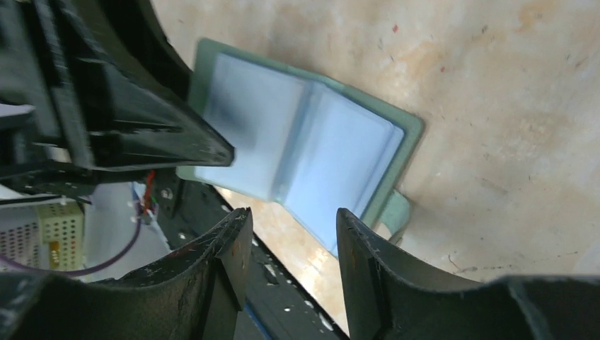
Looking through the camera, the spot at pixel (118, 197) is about 54.0 centimetres away.
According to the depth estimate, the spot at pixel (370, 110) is 18.4 centimetres from the camera.
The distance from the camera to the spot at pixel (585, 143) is 12.0 centimetres.
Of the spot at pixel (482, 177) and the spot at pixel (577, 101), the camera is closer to the spot at pixel (577, 101).
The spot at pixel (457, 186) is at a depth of 15.4 centimetres.
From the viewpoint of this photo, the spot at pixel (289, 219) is 24.1 centimetres away.
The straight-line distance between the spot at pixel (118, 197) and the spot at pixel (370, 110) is 51.7 centimetres.
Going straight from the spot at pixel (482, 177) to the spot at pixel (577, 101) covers 4.6 centimetres.
